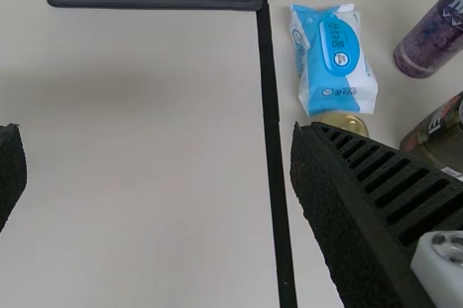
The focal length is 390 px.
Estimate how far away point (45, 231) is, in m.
0.415
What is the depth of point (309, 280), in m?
0.399
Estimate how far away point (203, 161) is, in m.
0.451
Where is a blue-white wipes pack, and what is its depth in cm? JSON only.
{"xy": [338, 82], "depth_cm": 44.5}
